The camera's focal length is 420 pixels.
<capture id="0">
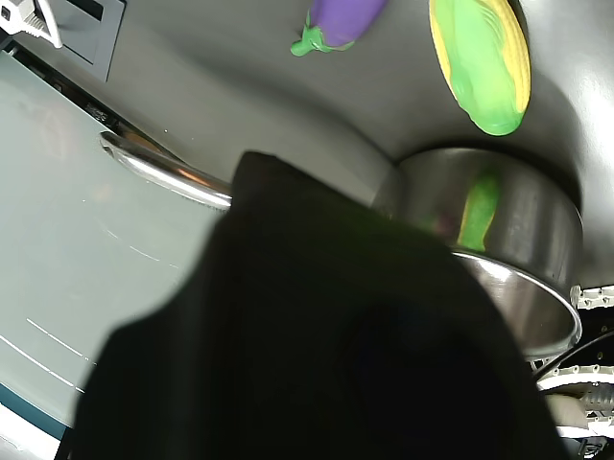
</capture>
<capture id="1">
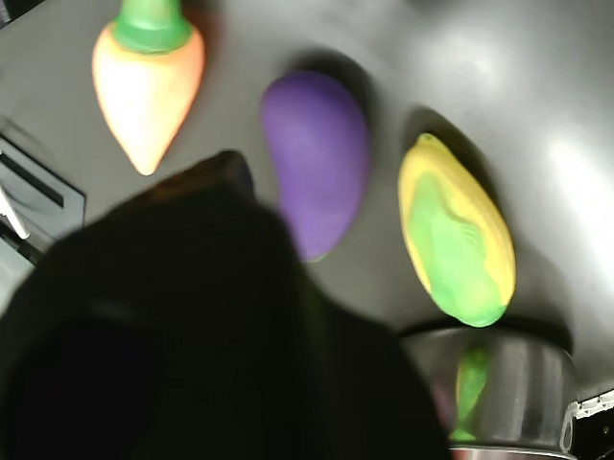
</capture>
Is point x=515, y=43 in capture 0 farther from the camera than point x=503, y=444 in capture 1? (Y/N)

N

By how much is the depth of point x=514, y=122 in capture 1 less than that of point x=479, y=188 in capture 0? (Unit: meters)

0.088 metres

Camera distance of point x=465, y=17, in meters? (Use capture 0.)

0.157 metres

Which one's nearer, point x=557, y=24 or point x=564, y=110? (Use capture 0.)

point x=557, y=24

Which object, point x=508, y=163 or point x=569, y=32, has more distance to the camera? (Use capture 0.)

point x=508, y=163

